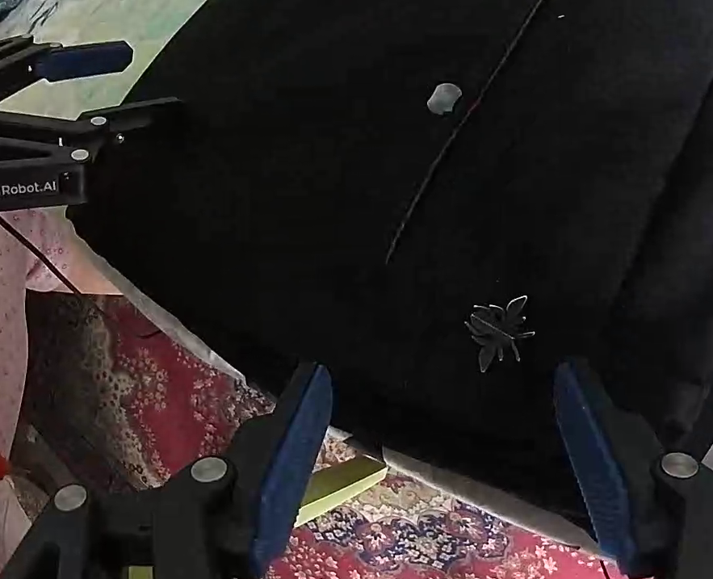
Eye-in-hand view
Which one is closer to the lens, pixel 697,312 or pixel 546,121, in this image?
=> pixel 697,312
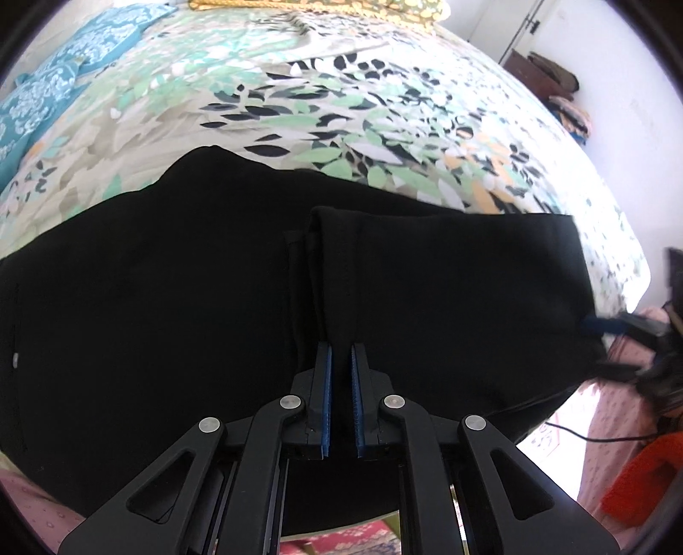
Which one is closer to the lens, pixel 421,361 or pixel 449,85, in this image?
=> pixel 421,361
